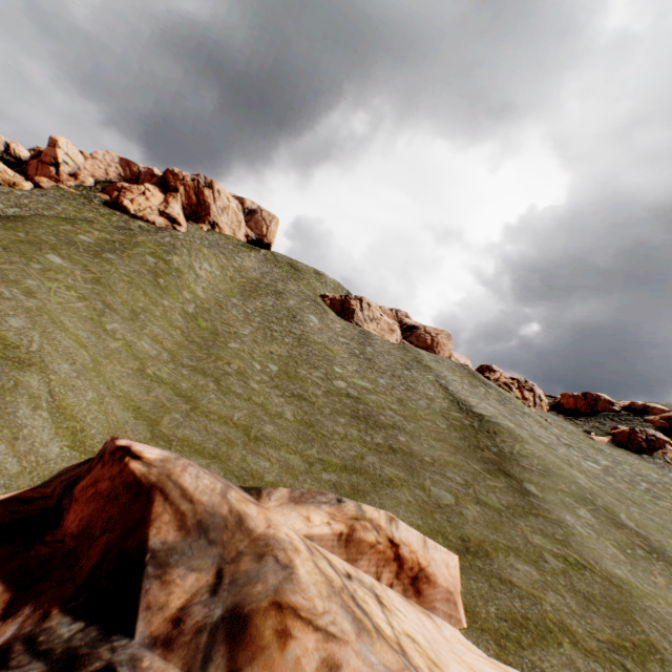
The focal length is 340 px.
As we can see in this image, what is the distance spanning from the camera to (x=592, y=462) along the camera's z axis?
31797 millimetres

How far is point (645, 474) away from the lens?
33312 mm

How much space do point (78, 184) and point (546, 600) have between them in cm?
7799

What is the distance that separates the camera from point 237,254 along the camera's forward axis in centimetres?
6056

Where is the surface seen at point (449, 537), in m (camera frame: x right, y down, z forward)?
(4.47, 7.90, 13.20)

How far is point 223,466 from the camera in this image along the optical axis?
12781 mm

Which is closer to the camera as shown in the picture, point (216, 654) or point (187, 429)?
point (216, 654)

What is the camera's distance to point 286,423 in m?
18.5

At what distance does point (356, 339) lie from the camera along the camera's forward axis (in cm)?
4581

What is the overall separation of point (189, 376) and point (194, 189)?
60983 mm

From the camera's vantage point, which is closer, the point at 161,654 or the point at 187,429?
the point at 161,654

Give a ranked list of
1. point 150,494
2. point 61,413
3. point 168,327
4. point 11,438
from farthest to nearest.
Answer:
1. point 168,327
2. point 61,413
3. point 11,438
4. point 150,494

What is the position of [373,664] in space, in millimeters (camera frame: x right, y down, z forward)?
(532, 4681, 4793)

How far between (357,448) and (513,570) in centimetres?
855

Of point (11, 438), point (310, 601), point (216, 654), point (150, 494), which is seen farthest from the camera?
point (11, 438)

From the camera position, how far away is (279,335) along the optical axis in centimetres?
3325

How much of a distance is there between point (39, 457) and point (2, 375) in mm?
2859

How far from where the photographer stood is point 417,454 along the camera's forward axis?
19.6 meters

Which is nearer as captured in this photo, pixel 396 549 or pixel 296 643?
pixel 296 643

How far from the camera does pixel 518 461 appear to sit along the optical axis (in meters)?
22.0

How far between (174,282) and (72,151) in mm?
55094

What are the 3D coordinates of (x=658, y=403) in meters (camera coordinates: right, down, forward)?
(51.56, 10.82, 53.66)

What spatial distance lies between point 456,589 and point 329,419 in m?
12.3
